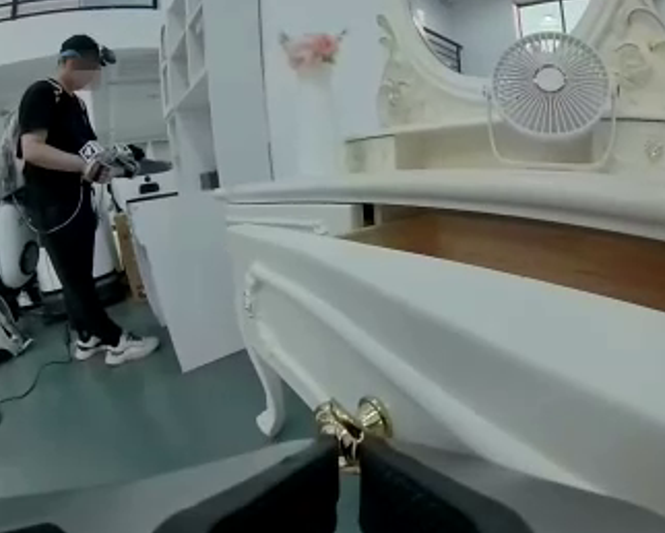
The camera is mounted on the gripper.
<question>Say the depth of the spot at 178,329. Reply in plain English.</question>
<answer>About 49.5 inches from the camera.</answer>
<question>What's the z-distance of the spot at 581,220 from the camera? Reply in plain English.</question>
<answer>Roughly 6.4 inches from the viewpoint.</answer>
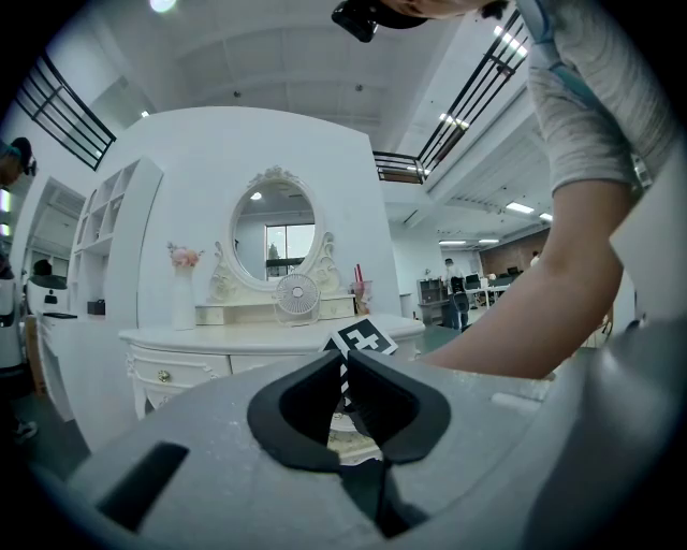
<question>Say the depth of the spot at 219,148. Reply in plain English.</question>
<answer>About 31.7 inches from the camera.</answer>
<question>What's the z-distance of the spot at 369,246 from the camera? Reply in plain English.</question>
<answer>Roughly 34.1 inches from the viewpoint.</answer>
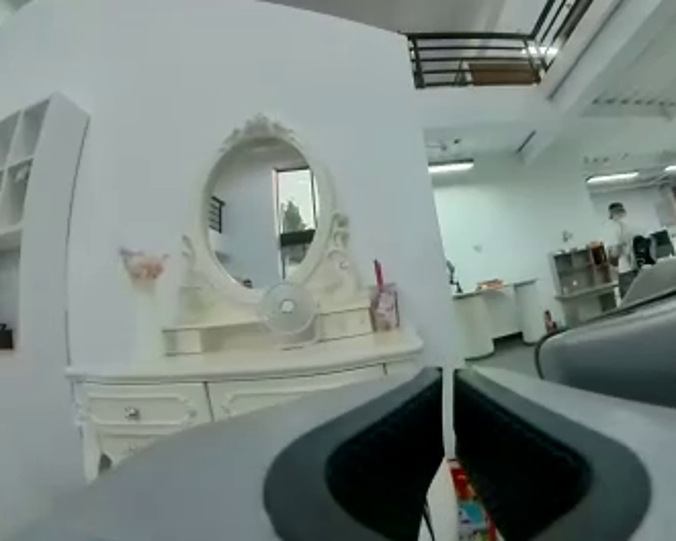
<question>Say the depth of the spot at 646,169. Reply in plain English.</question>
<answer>About 126.2 inches from the camera.</answer>
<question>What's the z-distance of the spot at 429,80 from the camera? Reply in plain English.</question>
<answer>Roughly 116.9 inches from the viewpoint.</answer>
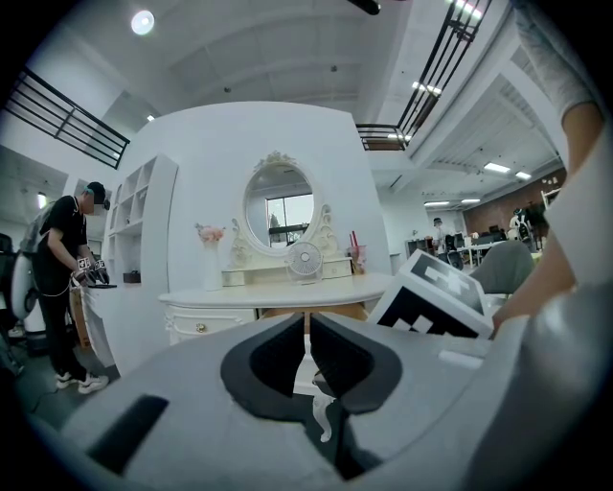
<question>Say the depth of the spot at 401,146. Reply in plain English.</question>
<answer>About 101.1 inches from the camera.</answer>
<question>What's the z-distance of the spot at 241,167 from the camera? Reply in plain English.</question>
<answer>Roughly 36.4 inches from the viewpoint.</answer>
